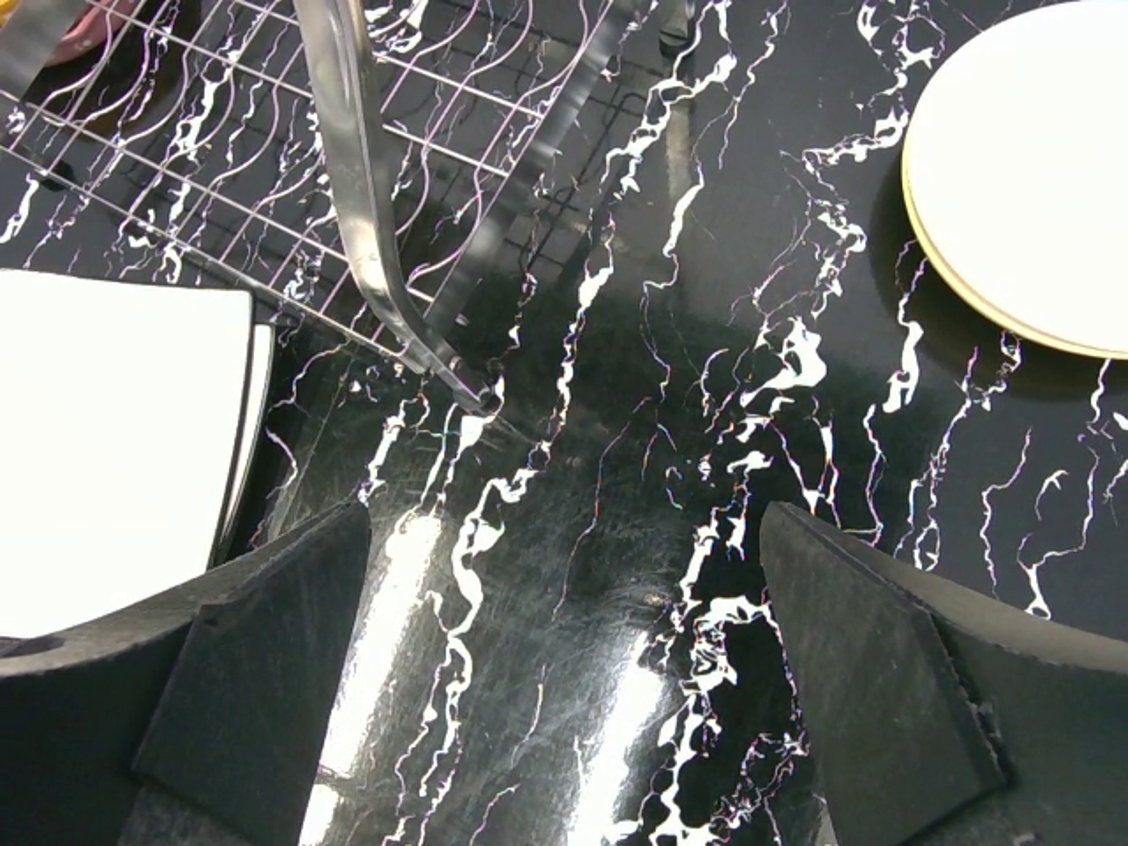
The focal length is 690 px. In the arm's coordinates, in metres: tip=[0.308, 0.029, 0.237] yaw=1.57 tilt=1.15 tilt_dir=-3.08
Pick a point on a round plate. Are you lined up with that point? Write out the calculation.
Round plate: at (1016, 141)
Going straight down, the gripper lands at: (636, 580)
Gap right in the image ≈ 0.215 m
Gap up in the image ≈ 0.224 m
Image right, in the arm's axes = (cos(yaw), sin(yaw)) = (cos(1.57), sin(1.57)) = (0.001, 1.000)
Image up, in the arm's axes = (-sin(yaw), cos(yaw)) = (-1.000, 0.001)
Move = gap right × image right + gap up × image up = 0.215 × (0.001, 1.000) + 0.224 × (-1.000, 0.001) = (-0.224, 0.215) m
New position = tip + move = (0.308, 0.029) + (-0.224, 0.215) = (0.084, 0.244) m
Distance to move = √((-0.224)² + 0.215²) = 0.310 m
Lined up (within 0.02 m)? 0.310 ≥ 0.02, so no
